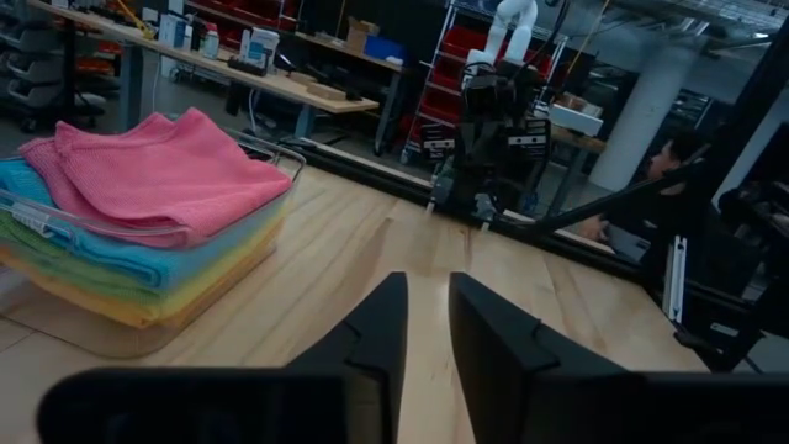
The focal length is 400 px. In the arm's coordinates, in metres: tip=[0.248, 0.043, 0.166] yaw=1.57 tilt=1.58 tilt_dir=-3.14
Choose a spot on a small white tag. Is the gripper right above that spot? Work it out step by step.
Small white tag: pixel (31, 217)
Where the gripper would land: below the image
Gap right in the image ≈ -0.227 m
Gap up in the image ≈ 0.143 m
Image right, in the arm's axes = (cos(yaw), sin(yaw)) = (cos(1.57), sin(1.57)) = (0.001, 1.000)
Image up, in the arm's axes = (-sin(yaw), cos(yaw)) = (-1.000, 0.001)
Move = gap right * image right + gap up * image up = -0.227 * (0.001, 1.000) + 0.143 * (-1.000, 0.001) = (-0.143, -0.227) m
Goal = tip + move = (0.248, 0.043) + (-0.143, -0.227) = (0.105, -0.184) m
Distance to move = sqrt((-0.143)^2 + (-0.227)^2) = 0.268 m
Lined up (within 0.02 m)? 0.268 >= 0.02, so no
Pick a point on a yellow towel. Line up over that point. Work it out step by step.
Yellow towel: pixel (215, 281)
Where the gripper would land: below the image
Gap right in the image ≈ -0.126 m
Gap up in the image ≈ 0.199 m
Image right, in the arm's axes = (cos(yaw), sin(yaw)) = (cos(1.57), sin(1.57)) = (0.001, 1.000)
Image up, in the arm's axes = (-sin(yaw), cos(yaw)) = (-1.000, 0.001)
Move = gap right * image right + gap up * image up = -0.126 * (0.001, 1.000) + 0.199 * (-1.000, 0.001) = (-0.199, -0.126) m
Goal = tip + move = (0.248, 0.043) + (-0.199, -0.126) = (0.049, -0.083) m
Distance to move = sqrt((-0.199)^2 + (-0.126)^2) = 0.236 m
Lined up to begin with (within 0.02 m)? 0.236 >= 0.02, so no
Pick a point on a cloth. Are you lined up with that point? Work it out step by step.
Cloth: pixel (168, 176)
Where the gripper would land: below the image
Gap right in the image ≈ -0.179 m
Gap up in the image ≈ 0.210 m
Image right, in the arm's axes = (cos(yaw), sin(yaw)) = (cos(1.57), sin(1.57)) = (0.001, 1.000)
Image up, in the arm's axes = (-sin(yaw), cos(yaw)) = (-1.000, 0.001)
Move = gap right * image right + gap up * image up = -0.179 * (0.001, 1.000) + 0.210 * (-1.000, 0.001) = (-0.210, -0.179) m
Goal = tip + move = (0.248, 0.043) + (-0.210, -0.179) = (0.038, -0.136) m
Distance to move = sqrt((-0.210)^2 + (-0.179)^2) = 0.276 m
Lined up (within 0.02 m)? 0.276 >= 0.02, so no
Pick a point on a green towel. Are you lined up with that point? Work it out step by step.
Green towel: pixel (58, 265)
Where the gripper would land: below the image
Gap right in the image ≈ -0.211 m
Gap up in the image ≈ 0.144 m
Image right, in the arm's axes = (cos(yaw), sin(yaw)) = (cos(1.57), sin(1.57)) = (0.001, 1.000)
Image up, in the arm's axes = (-sin(yaw), cos(yaw)) = (-1.000, 0.001)
Move = gap right * image right + gap up * image up = -0.211 * (0.001, 1.000) + 0.144 * (-1.000, 0.001) = (-0.144, -0.211) m
Goal = tip + move = (0.248, 0.043) + (-0.144, -0.211) = (0.104, -0.168) m
Distance to move = sqrt((-0.144)^2 + (-0.211)^2) = 0.255 m
Lined up (within 0.02 m)? 0.255 >= 0.02, so no
